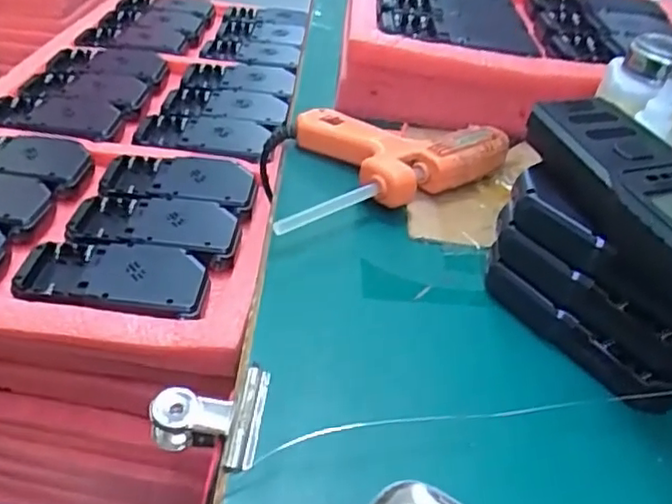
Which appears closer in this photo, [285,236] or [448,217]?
[285,236]

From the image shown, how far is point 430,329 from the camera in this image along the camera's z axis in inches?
14.27

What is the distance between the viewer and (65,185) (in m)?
0.498

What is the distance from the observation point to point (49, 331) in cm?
38.9

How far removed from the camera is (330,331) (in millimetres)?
358

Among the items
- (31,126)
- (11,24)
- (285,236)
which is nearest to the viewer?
(285,236)

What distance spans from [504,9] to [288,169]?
257 mm

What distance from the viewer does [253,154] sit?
21.90 inches

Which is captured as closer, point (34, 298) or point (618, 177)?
point (618, 177)

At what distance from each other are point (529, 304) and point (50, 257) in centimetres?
30.6

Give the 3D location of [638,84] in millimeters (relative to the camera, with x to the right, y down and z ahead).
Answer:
(182, -101, 401)

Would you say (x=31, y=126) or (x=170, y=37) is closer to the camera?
(x=31, y=126)

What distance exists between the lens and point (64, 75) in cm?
64.7

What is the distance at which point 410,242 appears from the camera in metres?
0.386

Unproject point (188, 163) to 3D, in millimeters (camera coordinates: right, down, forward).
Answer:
(-117, -70, 528)

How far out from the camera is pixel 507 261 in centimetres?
34.0

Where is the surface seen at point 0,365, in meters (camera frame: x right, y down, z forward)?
(-0.224, 0.076, 0.445)

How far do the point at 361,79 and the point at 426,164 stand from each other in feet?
0.355

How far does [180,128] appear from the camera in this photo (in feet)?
1.939

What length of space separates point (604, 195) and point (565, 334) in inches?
2.82

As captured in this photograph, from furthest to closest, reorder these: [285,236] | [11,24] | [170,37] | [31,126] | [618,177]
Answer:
[11,24]
[170,37]
[31,126]
[285,236]
[618,177]

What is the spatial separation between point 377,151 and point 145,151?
0.224m

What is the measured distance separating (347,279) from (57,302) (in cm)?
17.8
